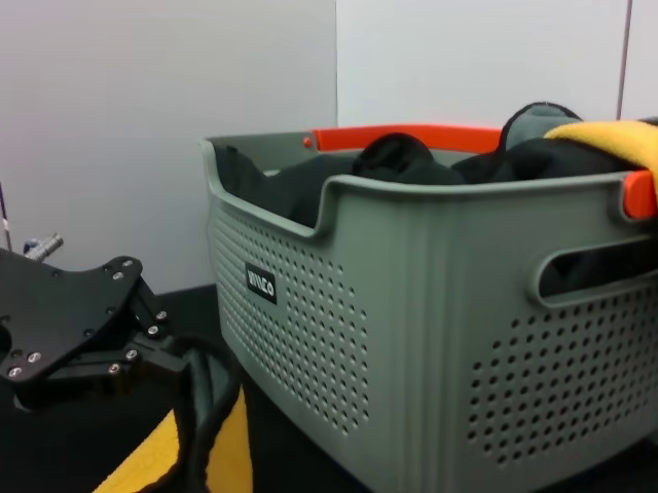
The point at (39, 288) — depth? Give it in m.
Approximately 0.314 m

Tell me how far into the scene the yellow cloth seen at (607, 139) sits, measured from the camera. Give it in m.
Approximately 0.340 m

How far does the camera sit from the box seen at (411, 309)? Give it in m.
Approximately 0.302 m

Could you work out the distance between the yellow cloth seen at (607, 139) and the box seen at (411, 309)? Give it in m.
Approximately 0.146 m

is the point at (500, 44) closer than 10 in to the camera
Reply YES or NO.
NO

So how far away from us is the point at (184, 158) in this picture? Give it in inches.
Approximately 27.9 in

